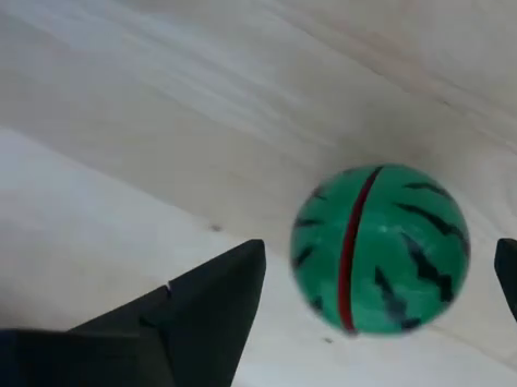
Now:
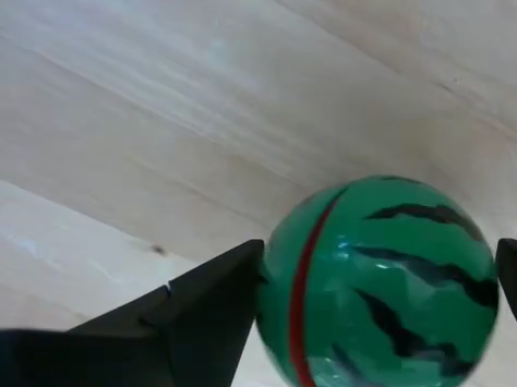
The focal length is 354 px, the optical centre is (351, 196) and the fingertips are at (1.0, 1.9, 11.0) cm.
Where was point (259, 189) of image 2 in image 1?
[291, 177]
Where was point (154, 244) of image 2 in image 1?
[212, 224]
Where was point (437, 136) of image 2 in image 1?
[436, 138]
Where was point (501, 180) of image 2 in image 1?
[488, 174]
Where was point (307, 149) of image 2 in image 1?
[329, 146]
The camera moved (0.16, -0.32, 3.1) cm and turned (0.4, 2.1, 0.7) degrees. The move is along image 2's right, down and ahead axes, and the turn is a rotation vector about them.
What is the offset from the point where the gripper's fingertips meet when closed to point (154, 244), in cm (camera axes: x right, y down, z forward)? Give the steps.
Same point in image 1: (212, 224)
Lens distortion: small
Without the rotation = (212, 224) rotated by (-0.4, -2.1, -0.7) degrees = (197, 229)
Shift in x = 197 − 154 = 43 px
Pixels from centre = 197 − 351 = -154 px
Depth = (focal length × move right − pixels from centre × move ahead) ÷ shift = (354 × 0.16 − (-154) × 3.1) ÷ 43 = (56.64 − (-477.4)) ÷ 43 = 534.04 ÷ 43 = 12.4 cm
Right of the camera = (x − centre x) × depth ÷ focal length = (154 − 351) × 12.4 ÷ 354 = -6.9 cm
Down from the camera = (y − centre y) × depth ÷ focal length = (244 − 196) × 12.4 ÷ 354 = 1.7 cm
Offset = (right, down, depth) − fingertips = (-6.9, 1.7, 12.4) − (1.0, 1.9, 11.0) = (-7.9, -0.2, 1.4) cm
Between the fingers? no
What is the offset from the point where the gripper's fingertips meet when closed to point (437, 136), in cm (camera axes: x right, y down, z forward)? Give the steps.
Same point in image 1: (436, 138)
Lens distortion: small, but the shift is too small to rely on once the turn is undone
Depth by eye ≈ 11.0 cm
Right of the camera = (x − centre x) × depth ÷ focal length = (437 − 351) × 11.0 ÷ 354 = 2.7 cm
Down from the camera = (y − centre y) × depth ÷ focal length = (136 − 196) × 11.0 ÷ 354 = -1.9 cm
Offset = (right, down, depth) − fingertips = (2.7, -1.9, 11.0) − (1.0, 1.9, 11.0) = (1.7, -3.8, 0.0) cm
Between the fingers? no
